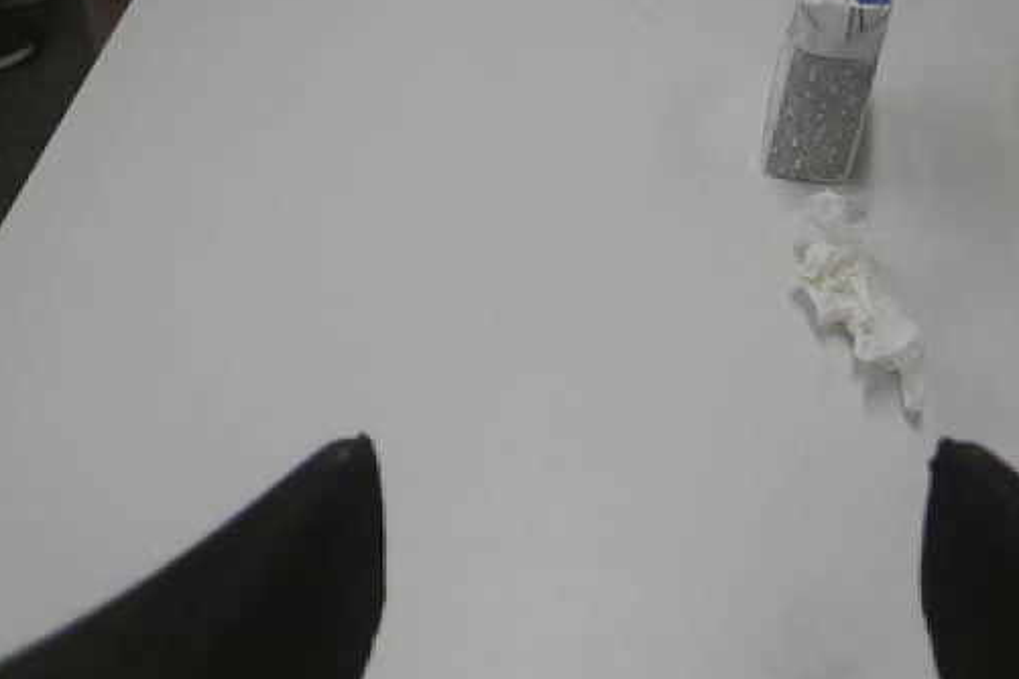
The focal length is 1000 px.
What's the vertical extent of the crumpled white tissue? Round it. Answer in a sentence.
I'd say 4 cm.

